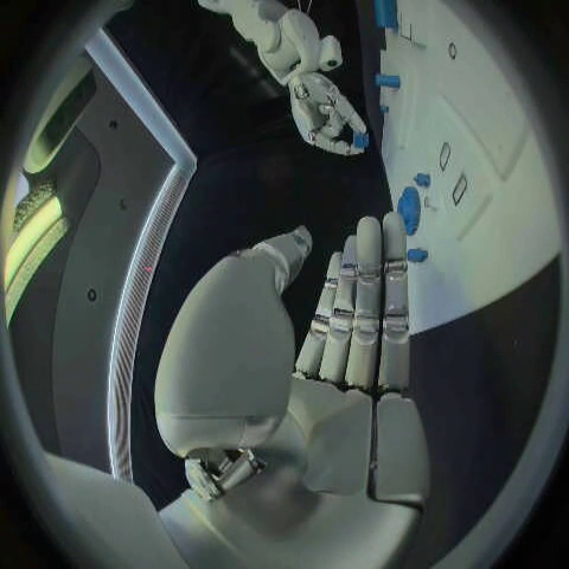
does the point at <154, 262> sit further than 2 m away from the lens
No.
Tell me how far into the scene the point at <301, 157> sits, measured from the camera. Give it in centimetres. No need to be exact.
82 cm.
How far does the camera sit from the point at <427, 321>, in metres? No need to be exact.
0.16 m.
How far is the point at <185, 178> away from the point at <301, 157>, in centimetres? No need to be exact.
119 cm.
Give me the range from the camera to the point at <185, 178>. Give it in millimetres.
1267 mm.
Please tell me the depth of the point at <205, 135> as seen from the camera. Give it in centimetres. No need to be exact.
112 cm.
